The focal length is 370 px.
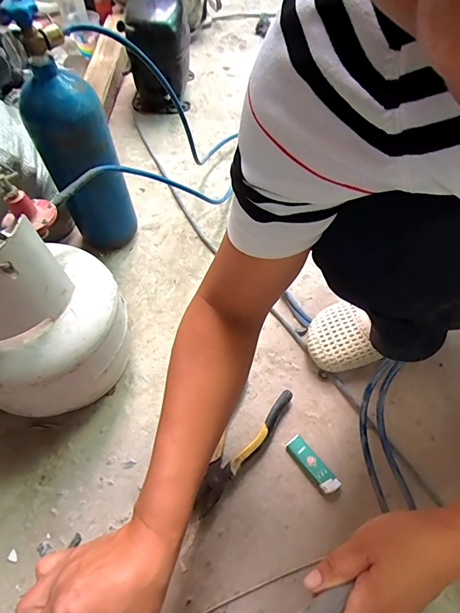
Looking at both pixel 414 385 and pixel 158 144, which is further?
pixel 158 144

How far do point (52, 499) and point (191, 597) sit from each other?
20.5 centimetres

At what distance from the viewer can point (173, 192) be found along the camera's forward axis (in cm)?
78.0

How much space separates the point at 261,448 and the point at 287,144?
0.409 m

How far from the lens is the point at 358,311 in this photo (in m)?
0.558

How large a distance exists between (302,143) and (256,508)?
0.440 metres

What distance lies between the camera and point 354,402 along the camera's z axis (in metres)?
0.541

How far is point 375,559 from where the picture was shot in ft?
0.943

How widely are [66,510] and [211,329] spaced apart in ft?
1.056

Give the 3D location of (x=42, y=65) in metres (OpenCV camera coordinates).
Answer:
(-0.224, -0.289, 0.441)

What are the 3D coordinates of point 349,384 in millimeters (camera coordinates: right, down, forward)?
(178, 117, 551)

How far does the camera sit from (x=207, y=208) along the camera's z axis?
752 millimetres

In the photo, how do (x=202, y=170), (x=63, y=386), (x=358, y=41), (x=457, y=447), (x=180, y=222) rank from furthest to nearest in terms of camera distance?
(x=202, y=170) > (x=180, y=222) > (x=457, y=447) > (x=63, y=386) > (x=358, y=41)

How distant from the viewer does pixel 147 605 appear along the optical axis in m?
0.275

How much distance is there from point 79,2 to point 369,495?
133.2 centimetres

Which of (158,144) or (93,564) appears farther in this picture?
(158,144)

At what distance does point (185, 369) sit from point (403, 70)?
0.267m

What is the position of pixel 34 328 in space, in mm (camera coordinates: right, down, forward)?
(-207, 23, 388)

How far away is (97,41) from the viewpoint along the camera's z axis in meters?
0.961

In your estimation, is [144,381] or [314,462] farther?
[144,381]

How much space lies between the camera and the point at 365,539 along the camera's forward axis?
30.2 centimetres

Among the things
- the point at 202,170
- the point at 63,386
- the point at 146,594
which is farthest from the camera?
the point at 202,170

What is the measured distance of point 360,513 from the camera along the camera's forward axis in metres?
0.460
